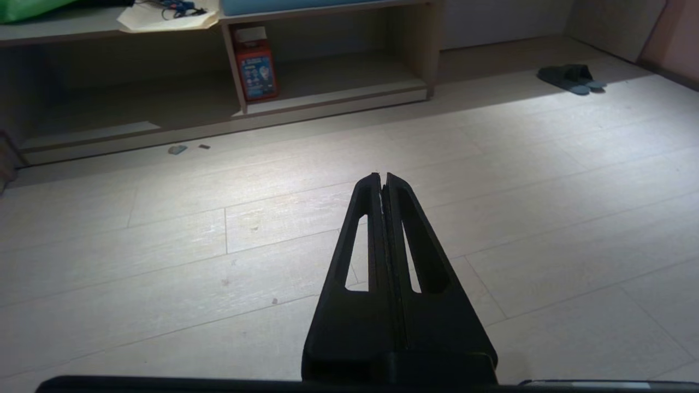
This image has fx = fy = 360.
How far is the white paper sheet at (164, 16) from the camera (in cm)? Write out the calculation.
True size ≈ 29.6 cm
Edge pixels: (119, 16), (218, 16)
Apparent size = 218 - 119 = 99 px
Distance from the camera = focal length * true size / apparent size = 360 * 29.6 / 99 = 107.6 cm
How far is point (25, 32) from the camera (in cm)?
108.6
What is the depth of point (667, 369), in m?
0.723
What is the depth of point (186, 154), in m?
1.313
